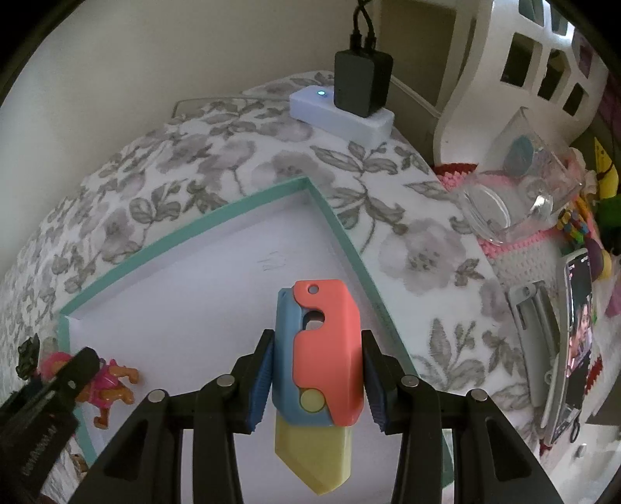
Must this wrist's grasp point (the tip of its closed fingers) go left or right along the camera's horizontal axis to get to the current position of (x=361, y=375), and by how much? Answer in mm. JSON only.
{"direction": "right", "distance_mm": 19}

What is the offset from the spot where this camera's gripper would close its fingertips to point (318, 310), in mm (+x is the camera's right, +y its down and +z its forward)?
(1, -19, -19)

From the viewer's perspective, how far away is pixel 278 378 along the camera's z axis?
97mm

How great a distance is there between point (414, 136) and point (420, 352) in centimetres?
31.2

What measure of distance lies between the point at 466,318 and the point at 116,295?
11.86 inches

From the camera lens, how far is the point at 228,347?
5.91 inches

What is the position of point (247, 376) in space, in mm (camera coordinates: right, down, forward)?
(-25, 38, 80)

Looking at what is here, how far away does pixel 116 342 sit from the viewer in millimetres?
153

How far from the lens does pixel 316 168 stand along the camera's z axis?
206mm

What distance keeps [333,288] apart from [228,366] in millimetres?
92

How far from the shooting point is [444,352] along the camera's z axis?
14.2 centimetres

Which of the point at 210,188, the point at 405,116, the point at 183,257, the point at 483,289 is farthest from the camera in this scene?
the point at 405,116

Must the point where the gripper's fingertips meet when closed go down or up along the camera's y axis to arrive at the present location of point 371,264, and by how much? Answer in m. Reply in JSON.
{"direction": "up", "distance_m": 0.043}

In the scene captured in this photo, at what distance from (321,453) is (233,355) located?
0.09 m

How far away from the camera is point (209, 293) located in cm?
16.5

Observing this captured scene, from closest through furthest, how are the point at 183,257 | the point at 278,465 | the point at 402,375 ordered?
1. the point at 402,375
2. the point at 278,465
3. the point at 183,257

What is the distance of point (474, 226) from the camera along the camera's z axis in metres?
0.18

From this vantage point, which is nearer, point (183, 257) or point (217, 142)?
point (183, 257)

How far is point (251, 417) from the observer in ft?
0.21

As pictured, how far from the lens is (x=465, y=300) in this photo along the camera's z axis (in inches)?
6.05

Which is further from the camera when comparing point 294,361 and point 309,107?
point 309,107

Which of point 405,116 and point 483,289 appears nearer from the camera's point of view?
point 483,289

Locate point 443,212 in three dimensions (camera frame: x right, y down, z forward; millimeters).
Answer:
(112, -53, 183)

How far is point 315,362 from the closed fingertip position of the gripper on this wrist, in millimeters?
32

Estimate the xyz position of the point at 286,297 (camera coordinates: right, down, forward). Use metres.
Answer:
(-0.013, 0.012, 0.116)

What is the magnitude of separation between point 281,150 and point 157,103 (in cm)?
28.8

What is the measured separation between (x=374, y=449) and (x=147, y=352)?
181 mm
